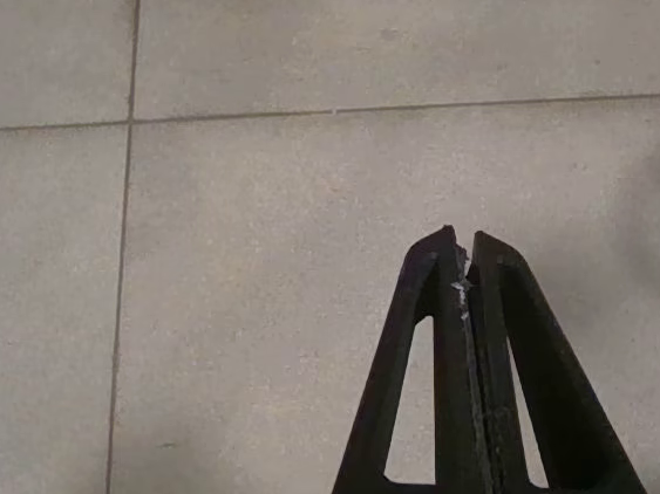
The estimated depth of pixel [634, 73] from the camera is 28.1 inches.
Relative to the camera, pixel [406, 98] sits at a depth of 28.8 inches.
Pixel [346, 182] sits 28.1 inches from the camera.
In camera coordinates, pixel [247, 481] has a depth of 25.3 inches.
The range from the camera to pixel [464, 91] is 28.7 inches.
